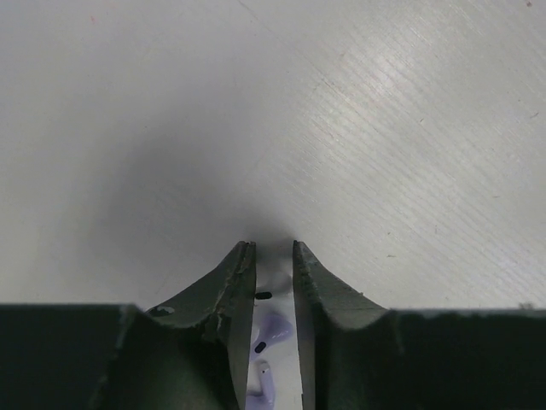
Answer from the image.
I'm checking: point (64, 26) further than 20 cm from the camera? no
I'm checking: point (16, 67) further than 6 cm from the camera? yes
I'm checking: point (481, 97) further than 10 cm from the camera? yes
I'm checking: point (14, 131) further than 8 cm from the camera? yes
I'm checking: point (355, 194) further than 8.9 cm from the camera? yes
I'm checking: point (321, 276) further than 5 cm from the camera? yes
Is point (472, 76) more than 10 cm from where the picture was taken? yes
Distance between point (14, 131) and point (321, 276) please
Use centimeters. 13.6 cm
